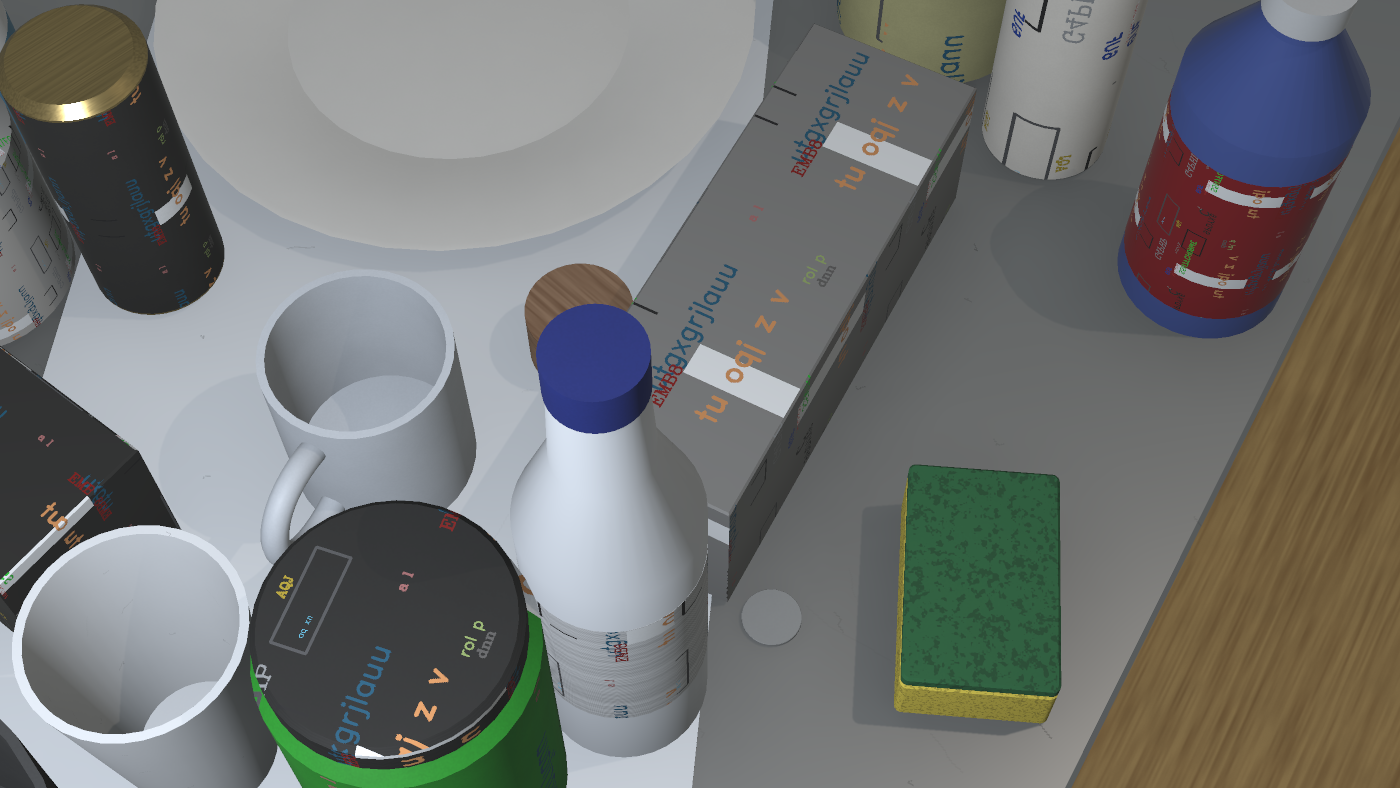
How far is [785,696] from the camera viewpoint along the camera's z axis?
2.291 feet

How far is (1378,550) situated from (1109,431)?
0.85 m

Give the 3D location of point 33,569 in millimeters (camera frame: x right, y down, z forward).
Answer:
(-227, 60, 654)

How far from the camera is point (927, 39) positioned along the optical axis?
2.645ft

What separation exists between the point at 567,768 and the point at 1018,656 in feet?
0.54

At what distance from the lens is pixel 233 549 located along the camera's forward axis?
72.7cm

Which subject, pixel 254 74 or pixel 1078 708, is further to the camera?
pixel 254 74

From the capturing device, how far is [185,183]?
2.397 ft

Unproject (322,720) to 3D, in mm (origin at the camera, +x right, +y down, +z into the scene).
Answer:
(-106, 92, 540)

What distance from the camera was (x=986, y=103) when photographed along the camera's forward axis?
31.80 inches

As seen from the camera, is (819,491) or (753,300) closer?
(753,300)

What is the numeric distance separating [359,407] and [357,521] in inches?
7.38

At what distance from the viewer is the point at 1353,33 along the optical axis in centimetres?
85.3

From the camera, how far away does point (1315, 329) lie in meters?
1.61

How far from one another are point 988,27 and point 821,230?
15.3 centimetres

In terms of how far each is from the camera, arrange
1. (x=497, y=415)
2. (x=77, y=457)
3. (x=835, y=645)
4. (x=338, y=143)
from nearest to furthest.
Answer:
1. (x=77, y=457)
2. (x=835, y=645)
3. (x=497, y=415)
4. (x=338, y=143)

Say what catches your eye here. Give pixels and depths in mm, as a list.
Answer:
- can (113, 156): 687 mm
- box (795, 272): 700 mm

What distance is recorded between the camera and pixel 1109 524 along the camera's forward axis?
0.73 meters
